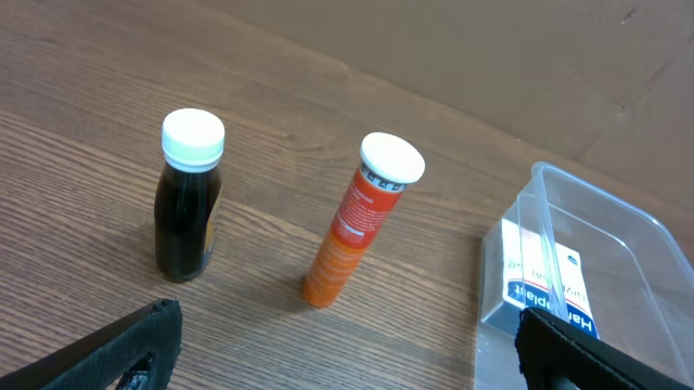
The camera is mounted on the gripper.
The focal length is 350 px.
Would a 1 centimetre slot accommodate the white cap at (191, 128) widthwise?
no
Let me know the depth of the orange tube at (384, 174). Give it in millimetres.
Roughly 161 millimetres from the viewpoint.
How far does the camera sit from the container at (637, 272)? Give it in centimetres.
Somewhere near 30.7 centimetres.
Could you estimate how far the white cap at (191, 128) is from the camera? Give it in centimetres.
Around 17.4 centimetres.
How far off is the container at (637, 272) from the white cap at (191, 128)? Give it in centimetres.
About 37.2 centimetres.
